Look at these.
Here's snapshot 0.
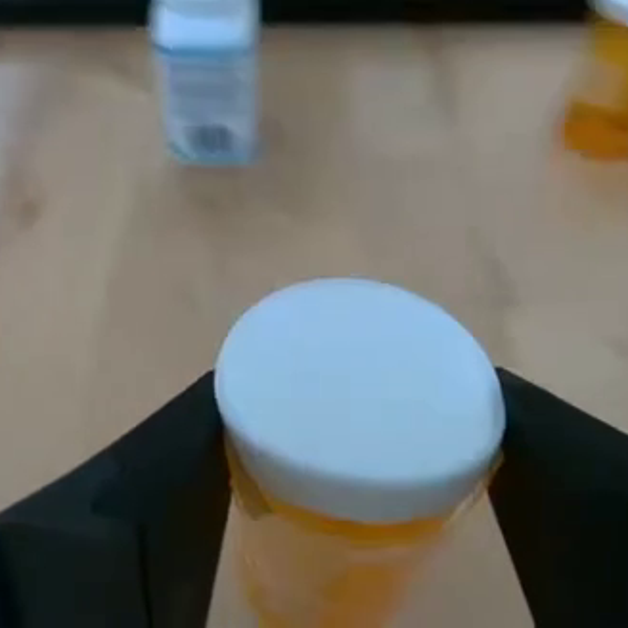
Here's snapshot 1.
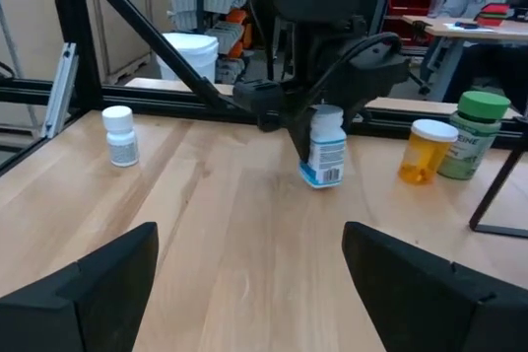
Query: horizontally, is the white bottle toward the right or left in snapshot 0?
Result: left
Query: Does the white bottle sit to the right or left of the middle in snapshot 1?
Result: left
